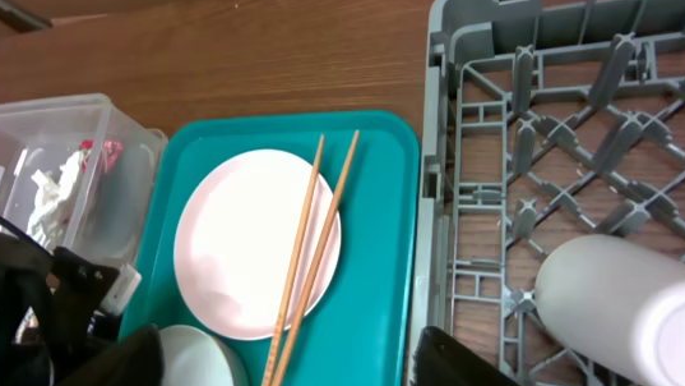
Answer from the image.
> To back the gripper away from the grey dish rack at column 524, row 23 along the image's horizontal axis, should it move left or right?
Left.
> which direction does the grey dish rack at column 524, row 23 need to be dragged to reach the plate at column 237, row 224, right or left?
Left.
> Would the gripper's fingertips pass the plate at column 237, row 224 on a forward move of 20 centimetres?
No.
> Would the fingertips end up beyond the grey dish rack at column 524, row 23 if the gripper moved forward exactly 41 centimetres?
Yes.
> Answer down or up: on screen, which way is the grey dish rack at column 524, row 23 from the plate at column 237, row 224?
Up.
